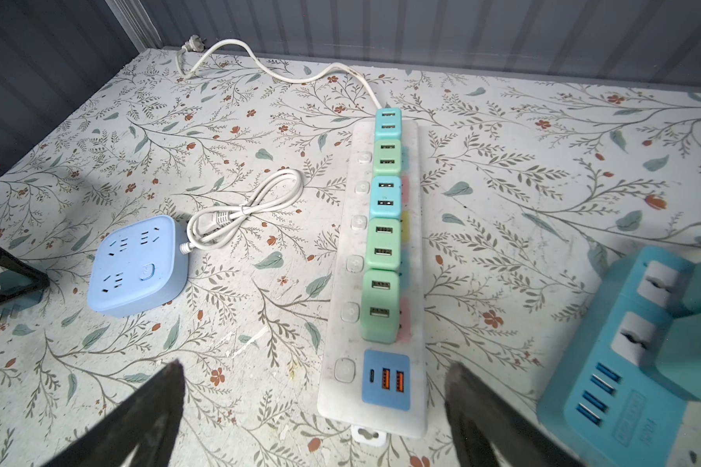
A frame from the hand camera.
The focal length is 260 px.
Question: If a pointer landed on the white power strip when it was meant for the teal socket cube at pixel x=623, y=364, which direction would correct it, left or right?
[a] right [b] left
Answer: a

Question: Facing the camera, which way do I nudge the white power strip so it gets nearer the teal socket cube at pixel x=623, y=364, my left or right?
[a] right [b] left
Answer: b

Question: If the teal socket cube at pixel x=623, y=364 were moved to exactly where the blue square socket block at pixel x=138, y=266 is, would it look smaller in the photo?
[a] yes [b] no
Answer: a

